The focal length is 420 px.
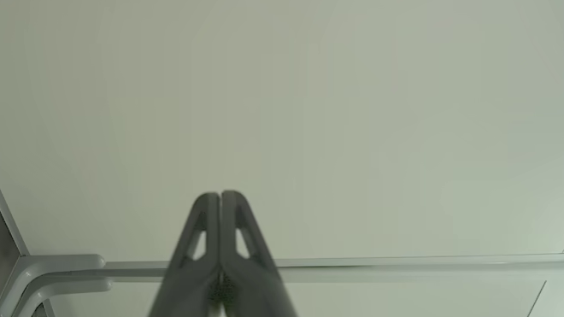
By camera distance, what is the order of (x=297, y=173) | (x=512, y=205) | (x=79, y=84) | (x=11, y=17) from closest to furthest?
(x=11, y=17), (x=79, y=84), (x=297, y=173), (x=512, y=205)

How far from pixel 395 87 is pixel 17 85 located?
2.006 ft

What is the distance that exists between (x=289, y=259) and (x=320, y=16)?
1.658 feet

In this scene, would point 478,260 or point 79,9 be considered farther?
point 478,260

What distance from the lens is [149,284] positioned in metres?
0.919

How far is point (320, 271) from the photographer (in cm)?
92.2

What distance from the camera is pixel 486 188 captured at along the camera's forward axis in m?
0.837

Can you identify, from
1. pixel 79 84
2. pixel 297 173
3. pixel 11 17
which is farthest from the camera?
pixel 297 173

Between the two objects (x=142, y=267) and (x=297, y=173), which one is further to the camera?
(x=142, y=267)

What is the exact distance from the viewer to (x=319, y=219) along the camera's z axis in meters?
0.850

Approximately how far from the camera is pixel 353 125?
0.739m

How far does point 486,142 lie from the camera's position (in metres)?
0.780

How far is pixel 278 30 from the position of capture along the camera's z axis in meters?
0.638

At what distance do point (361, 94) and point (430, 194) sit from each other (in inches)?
10.42

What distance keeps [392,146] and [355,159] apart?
67 mm

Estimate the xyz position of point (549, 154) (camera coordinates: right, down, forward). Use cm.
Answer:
(48.0, -0.7, 80.5)

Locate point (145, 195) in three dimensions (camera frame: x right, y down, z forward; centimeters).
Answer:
(-25.9, 7.0, 77.7)

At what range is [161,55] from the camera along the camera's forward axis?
24.99 inches

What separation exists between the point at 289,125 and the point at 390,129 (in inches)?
6.86

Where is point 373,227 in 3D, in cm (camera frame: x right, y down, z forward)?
(18.6, 14.1, 87.2)

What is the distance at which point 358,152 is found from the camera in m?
0.770

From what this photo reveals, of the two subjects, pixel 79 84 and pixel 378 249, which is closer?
pixel 79 84

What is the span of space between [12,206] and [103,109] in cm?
30.3
